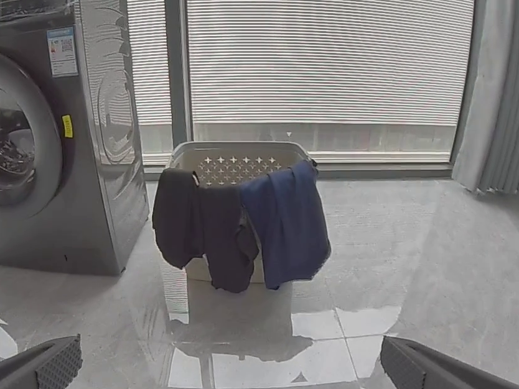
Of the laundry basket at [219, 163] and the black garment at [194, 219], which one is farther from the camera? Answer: the laundry basket
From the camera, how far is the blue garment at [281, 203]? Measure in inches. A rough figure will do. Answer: 29 inches
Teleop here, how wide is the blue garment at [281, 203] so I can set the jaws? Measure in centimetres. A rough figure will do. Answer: 17 centimetres
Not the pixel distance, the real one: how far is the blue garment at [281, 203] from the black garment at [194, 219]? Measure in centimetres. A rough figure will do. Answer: 21 centimetres
